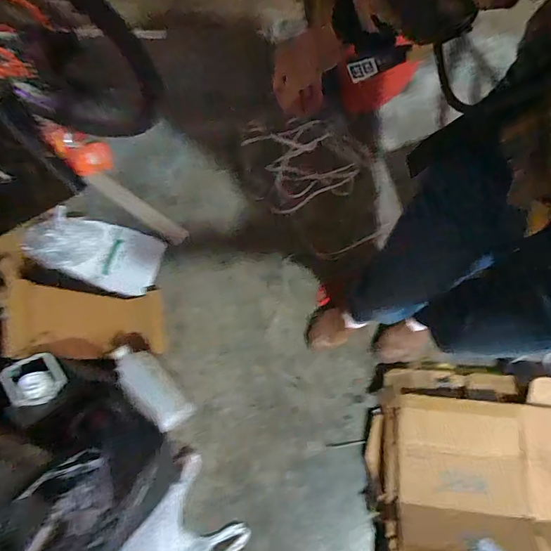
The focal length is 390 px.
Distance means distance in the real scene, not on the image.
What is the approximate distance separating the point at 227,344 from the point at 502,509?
0.772 meters

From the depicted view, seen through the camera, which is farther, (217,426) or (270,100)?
(270,100)

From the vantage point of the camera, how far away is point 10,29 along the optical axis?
3.609 ft

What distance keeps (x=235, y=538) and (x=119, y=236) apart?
34.91 inches

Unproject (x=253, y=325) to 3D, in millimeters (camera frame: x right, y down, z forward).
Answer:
(-64, 144, 1138)

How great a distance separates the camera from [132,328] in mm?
1095

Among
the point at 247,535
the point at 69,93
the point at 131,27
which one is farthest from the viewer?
the point at 131,27

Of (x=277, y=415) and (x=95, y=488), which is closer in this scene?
(x=95, y=488)

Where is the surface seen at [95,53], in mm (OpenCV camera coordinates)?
(-576, -713, 1258)

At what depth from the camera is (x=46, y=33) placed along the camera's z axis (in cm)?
116.3

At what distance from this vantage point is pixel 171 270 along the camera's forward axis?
1.209 metres

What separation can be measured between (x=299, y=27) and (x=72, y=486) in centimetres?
150.7

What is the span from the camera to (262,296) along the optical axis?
1.175 m

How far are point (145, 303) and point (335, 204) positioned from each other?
693 millimetres

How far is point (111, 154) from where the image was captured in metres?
1.270

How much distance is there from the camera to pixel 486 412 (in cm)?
98.0

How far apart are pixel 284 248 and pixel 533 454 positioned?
2.940 feet

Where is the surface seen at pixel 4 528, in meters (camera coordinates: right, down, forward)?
(-0.384, 0.358, 0.556)

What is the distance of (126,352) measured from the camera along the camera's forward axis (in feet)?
3.126

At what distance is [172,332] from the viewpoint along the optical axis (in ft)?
3.655

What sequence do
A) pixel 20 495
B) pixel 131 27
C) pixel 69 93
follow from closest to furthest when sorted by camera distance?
pixel 20 495 < pixel 69 93 < pixel 131 27

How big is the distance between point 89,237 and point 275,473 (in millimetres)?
853

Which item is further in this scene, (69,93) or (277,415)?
(69,93)
